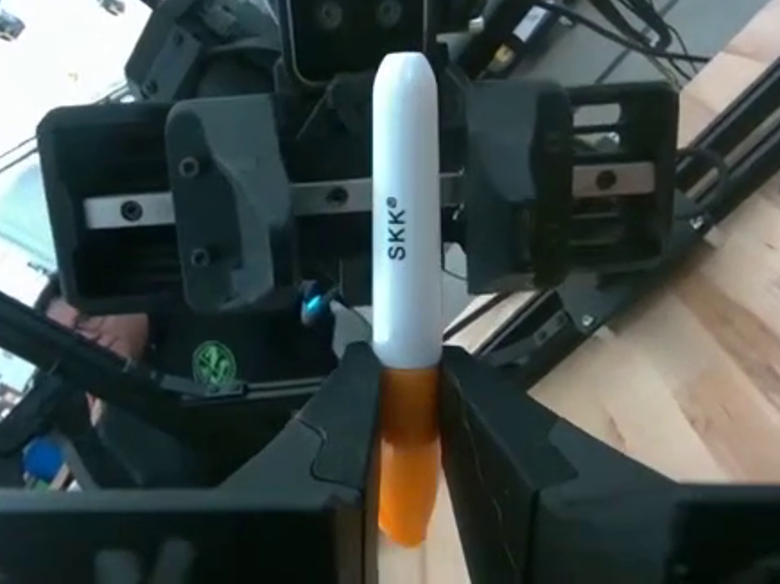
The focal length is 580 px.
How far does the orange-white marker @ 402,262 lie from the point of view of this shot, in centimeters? Approx. 9.8cm
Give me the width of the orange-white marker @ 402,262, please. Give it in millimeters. Approx. 12mm
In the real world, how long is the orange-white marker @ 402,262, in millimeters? Approx. 83mm
